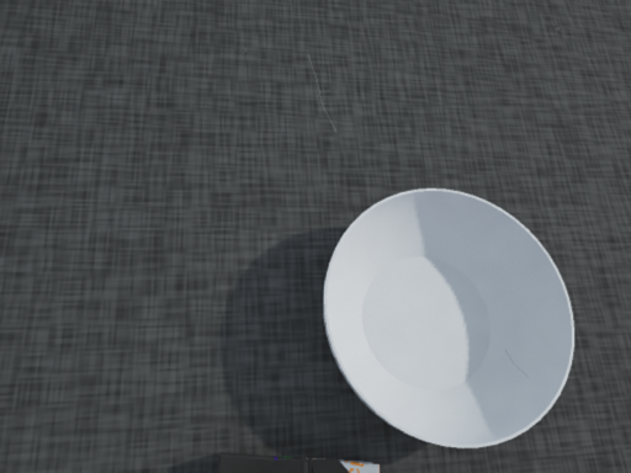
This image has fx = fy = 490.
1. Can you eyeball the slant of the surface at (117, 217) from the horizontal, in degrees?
0
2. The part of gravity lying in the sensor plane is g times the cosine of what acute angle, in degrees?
67
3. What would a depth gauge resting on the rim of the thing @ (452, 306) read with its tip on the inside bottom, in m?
0.028
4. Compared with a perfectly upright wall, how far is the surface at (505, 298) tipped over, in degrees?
52
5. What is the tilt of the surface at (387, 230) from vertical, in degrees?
45
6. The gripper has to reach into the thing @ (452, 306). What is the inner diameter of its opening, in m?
0.101
